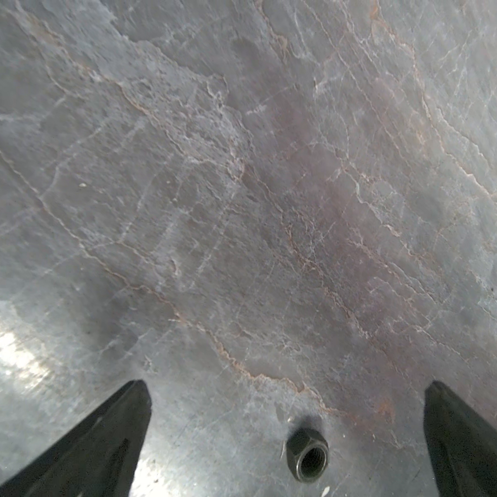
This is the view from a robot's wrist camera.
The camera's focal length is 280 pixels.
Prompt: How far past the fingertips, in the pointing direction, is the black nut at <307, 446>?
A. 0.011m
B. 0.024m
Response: B

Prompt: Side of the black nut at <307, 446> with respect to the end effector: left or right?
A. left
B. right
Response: B

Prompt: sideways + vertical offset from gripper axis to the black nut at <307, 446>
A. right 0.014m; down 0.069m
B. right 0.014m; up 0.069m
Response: A

